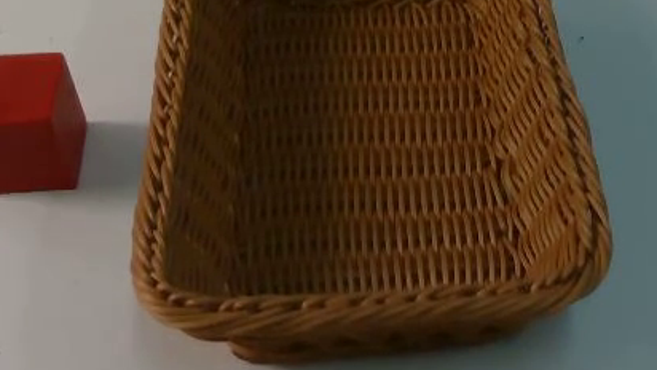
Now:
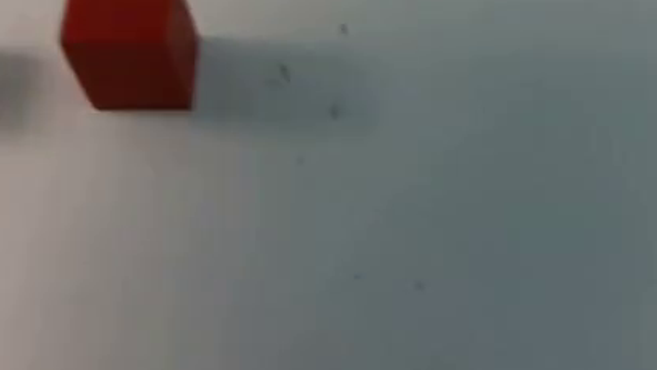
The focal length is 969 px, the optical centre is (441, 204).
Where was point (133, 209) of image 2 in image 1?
[16, 286]
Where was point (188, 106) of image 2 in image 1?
[74, 186]
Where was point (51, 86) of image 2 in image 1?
out of view
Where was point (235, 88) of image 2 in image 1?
[122, 169]
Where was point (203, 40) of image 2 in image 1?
[89, 125]
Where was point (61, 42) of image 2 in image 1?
out of view
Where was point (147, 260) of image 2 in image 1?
[30, 334]
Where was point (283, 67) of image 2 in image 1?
hidden
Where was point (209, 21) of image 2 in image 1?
[97, 110]
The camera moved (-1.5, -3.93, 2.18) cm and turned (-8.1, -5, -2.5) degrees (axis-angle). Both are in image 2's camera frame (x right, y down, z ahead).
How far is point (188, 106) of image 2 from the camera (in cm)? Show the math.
In image 1: (74, 186)
Lens distortion: small
Corrected for the turn = (74, 186) rotated by (8.1, 5, 2.5) degrees = (168, 36)
Disparity in y = 36 − 106 = -70 px
Pixels from centre = 36 − 204 = -168 px
Depth = (focal length × move down − pixels from centre × move ahead) / disparity = (969 × (-3.93) − (-168) × 2.18) / (-70) = (-3808.17 − (-366.24)) / (-70) = -3441.93 / (-70) = 49.2 cm
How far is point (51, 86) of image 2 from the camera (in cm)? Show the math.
In image 1: out of view, so can't triangulate
Depth by eye ≈ 50.1 cm
